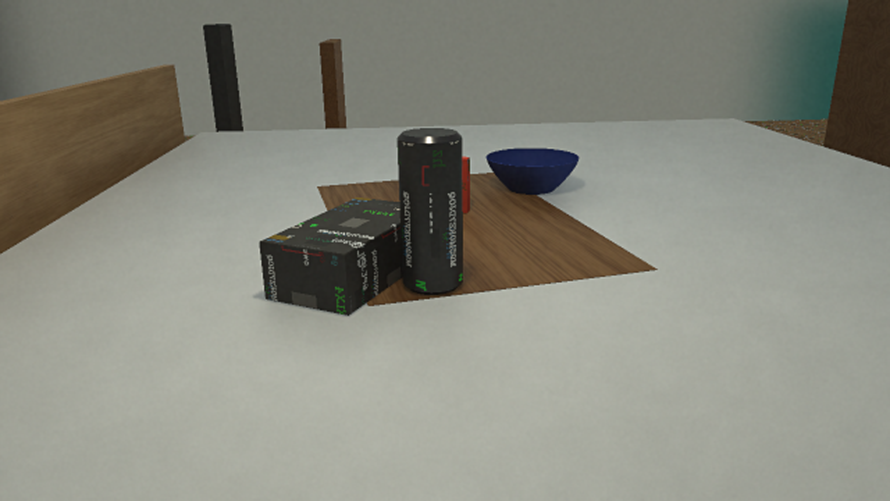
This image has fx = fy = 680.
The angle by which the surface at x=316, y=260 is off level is 90 deg.
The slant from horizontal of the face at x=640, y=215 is 0 deg.
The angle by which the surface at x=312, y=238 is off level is 0 deg.
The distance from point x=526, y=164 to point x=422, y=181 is 17.1 inches.
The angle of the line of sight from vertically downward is 71 deg.
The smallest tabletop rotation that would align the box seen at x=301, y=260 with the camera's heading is 25 deg.
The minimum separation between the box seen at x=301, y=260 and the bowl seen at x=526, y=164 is 9.0 inches.
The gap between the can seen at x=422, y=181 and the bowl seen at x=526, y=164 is 10.6 inches.
